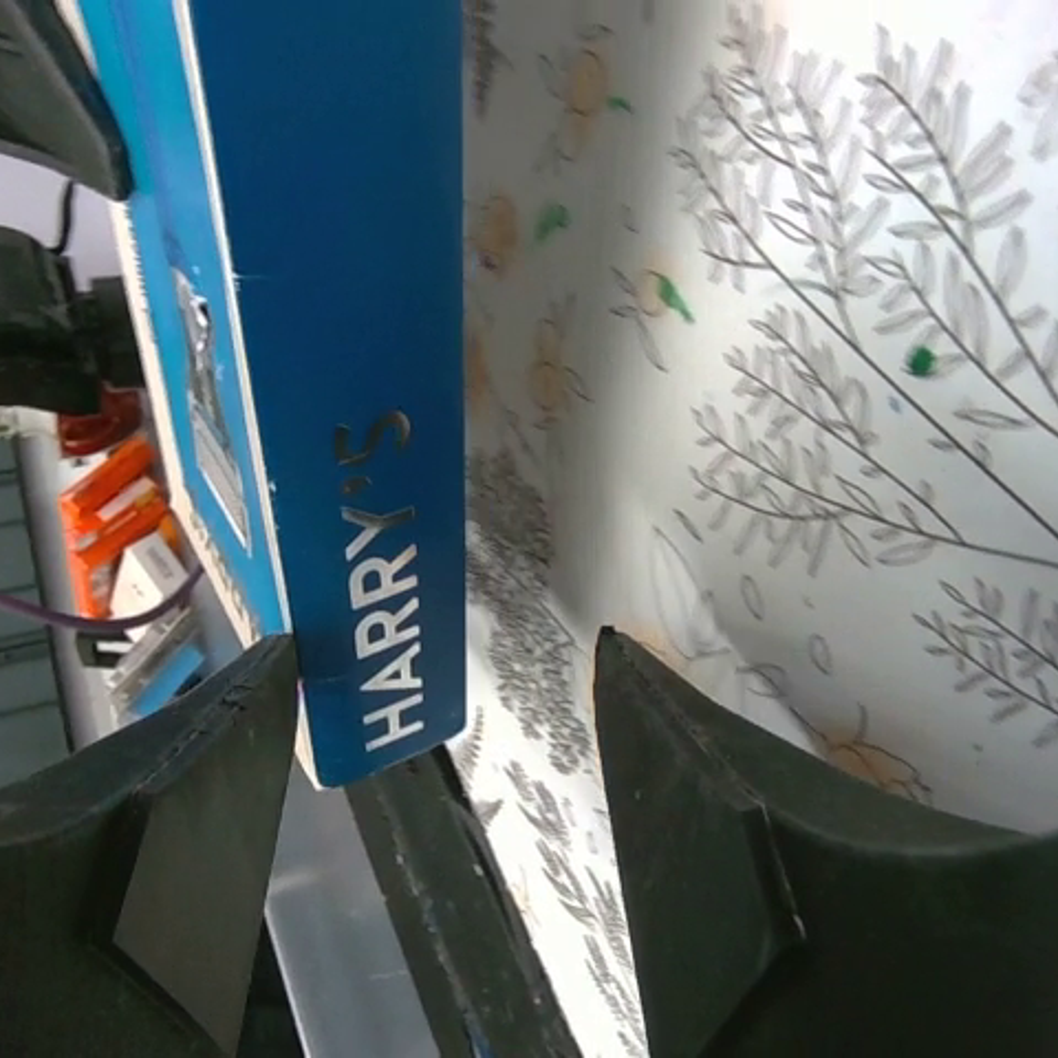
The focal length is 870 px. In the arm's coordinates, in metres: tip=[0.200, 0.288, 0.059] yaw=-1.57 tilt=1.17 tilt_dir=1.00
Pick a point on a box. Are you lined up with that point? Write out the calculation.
Box: at (289, 236)
Going straight down, the gripper lands at: (665, 598)
Gap right in the image ≈ 0.006 m (measured in the arm's xy plane; from this camera angle, the point appears left of the landing spot)
Gap up in the image ≈ 0.067 m
Image right, in the arm's axes = (cos(yaw), sin(yaw)) = (cos(-1.57), sin(-1.57)) = (0.001, -1.000)
Image up, in the arm's axes = (-sin(yaw), cos(yaw)) = (1.000, 0.001)
Move = gap right * image right + gap up * image up = 0.006 * (0.001, -1.000) + 0.067 * (1.000, 0.001) = (0.067, -0.006) m
Target = tip + move = (0.200, 0.288) + (0.067, -0.006) = (0.267, 0.282) m
Distance to move = sqrt(0.067^2 + (-0.006)^2) = 0.067 m
Lined up (within 0.02 m)? 0.067 >= 0.02, so no
